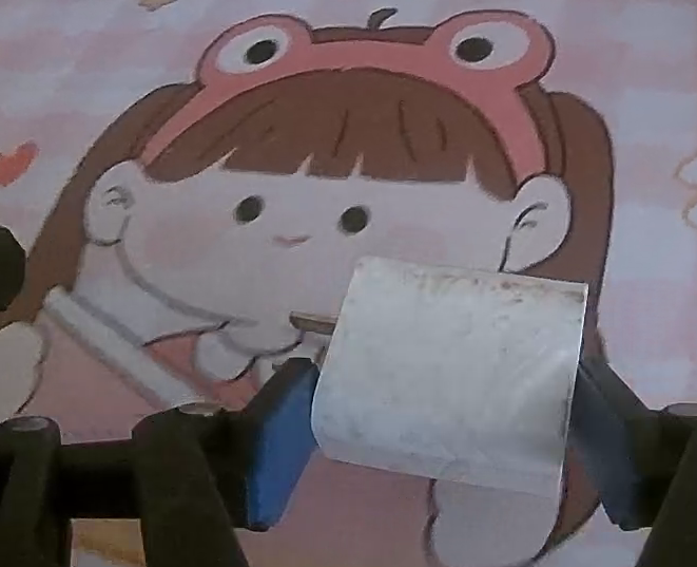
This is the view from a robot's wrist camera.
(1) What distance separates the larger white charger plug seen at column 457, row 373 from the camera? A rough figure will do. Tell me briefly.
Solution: 0.14 m.
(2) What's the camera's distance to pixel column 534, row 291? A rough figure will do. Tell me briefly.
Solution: It's roughly 0.14 m from the lens.
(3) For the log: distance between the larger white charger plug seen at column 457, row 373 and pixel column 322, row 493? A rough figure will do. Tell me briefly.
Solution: About 0.08 m, straight-line.
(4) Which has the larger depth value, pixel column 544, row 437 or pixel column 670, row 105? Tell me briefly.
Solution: Pixel column 670, row 105 is deeper.
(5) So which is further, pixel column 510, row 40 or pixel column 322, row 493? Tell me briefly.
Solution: That would be pixel column 510, row 40.
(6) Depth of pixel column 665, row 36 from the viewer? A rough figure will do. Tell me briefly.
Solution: Looks like 0.27 m.
